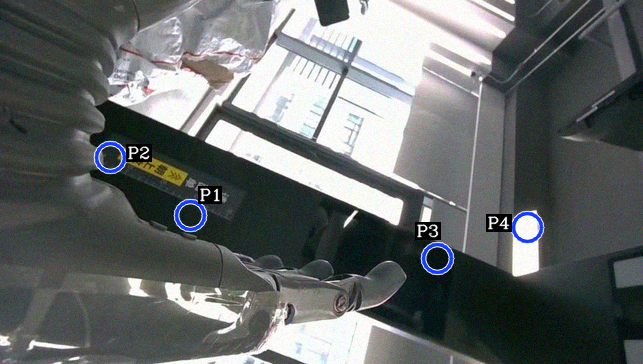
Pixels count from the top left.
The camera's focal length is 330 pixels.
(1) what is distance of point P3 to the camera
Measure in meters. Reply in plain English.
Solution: In this image, the depth of point P3 is roughly 0.489 metres.
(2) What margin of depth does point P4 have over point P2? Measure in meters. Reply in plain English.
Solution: The camera's distance to point P4 is greater than its distance to point P2 by 1.791 metres.
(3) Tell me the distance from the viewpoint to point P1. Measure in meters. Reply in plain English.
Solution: Looking through the camera, point P1 is about 0.414 metres away.
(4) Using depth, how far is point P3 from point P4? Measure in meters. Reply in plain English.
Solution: The real-world distance between point P3 and point P4 is approximately 2.120 metres.
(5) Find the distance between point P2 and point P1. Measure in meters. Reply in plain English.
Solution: The segment joining point P2 and point P1 has a length of 0.128 metres.
